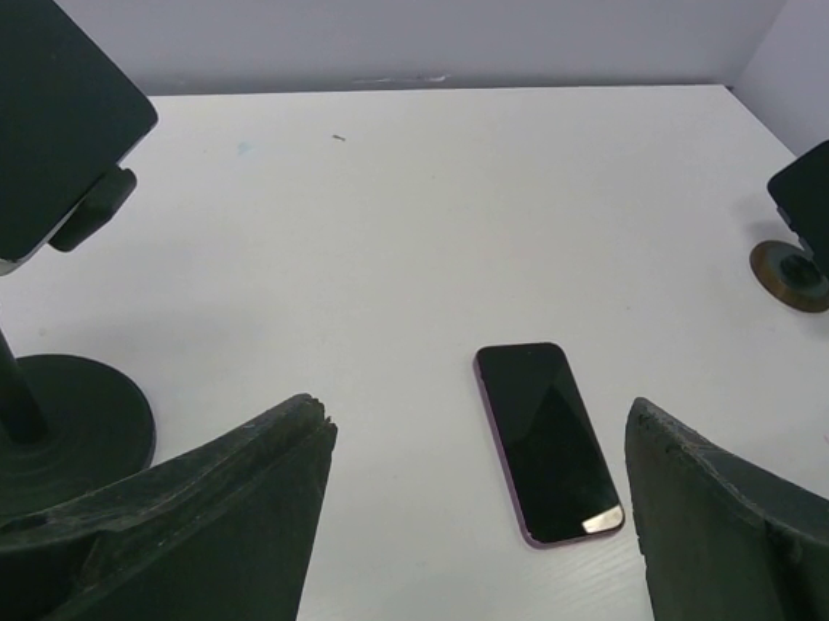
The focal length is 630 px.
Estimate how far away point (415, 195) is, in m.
0.552
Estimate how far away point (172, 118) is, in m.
0.527
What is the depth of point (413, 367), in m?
0.442
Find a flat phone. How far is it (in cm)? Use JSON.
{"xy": [547, 439], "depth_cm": 42.7}
